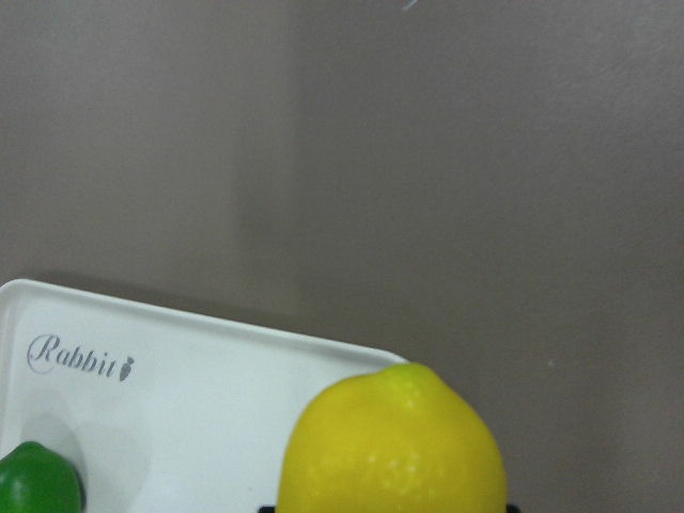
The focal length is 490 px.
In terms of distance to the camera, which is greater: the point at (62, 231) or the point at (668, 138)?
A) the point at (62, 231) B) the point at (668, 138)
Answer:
A)
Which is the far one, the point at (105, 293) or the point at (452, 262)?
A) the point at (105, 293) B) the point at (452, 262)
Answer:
A)
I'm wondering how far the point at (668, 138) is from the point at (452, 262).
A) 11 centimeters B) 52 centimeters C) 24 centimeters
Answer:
A)
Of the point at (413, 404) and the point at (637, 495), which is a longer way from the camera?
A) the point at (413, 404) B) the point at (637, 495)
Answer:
B)
